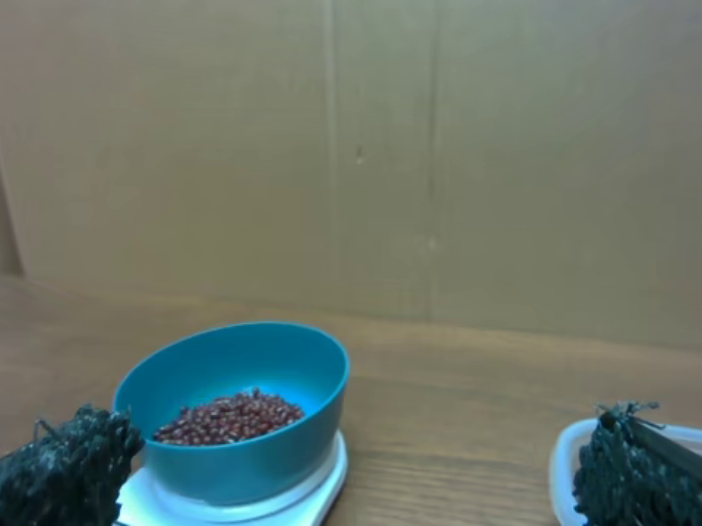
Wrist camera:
Estimate how far from the lens the spot at x=205, y=425 is. A rough figure will do.

approximately 0.36 m

Could you estimate how far the spot at x=385, y=392 is from the camera? A rough figure will do.

approximately 0.50 m

how far away is the spot at x=633, y=323 from the spot at x=547, y=393
A rough figure will do.

approximately 0.17 m

Work out how far the spot at x=306, y=497 is from the spot at x=385, y=392. A rough figure will do.

approximately 0.18 m

If you measured straight from the spot at x=287, y=41 to the spot at x=205, y=425 with a ruler, what would you get? A rough figure will do.

approximately 0.48 m

The spot at x=633, y=323 is how far from the camera? A rough figure will do.

approximately 0.56 m

what is distance of the spot at x=438, y=459 to the camera
A rough figure will do.

approximately 0.40 m

How much distance separates the camera from the spot at x=287, y=41? A rough figure will do.

approximately 0.61 m

